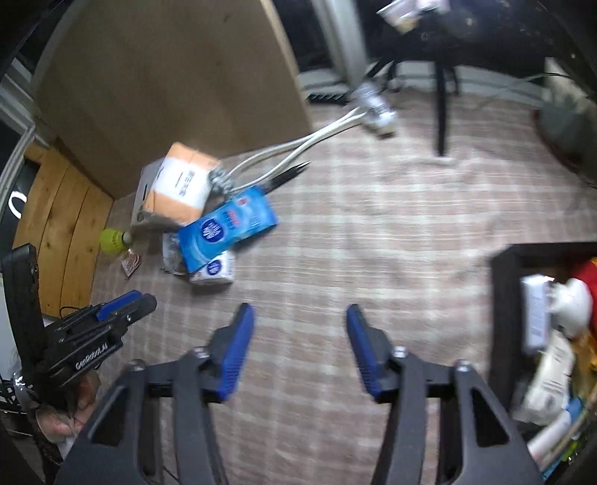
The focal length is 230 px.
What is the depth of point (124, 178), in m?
0.37
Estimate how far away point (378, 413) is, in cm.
17.0
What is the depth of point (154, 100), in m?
0.23
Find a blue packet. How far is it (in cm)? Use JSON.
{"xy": [247, 214], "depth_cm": 26.5}
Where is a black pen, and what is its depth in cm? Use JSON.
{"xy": [289, 174], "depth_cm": 28.3}
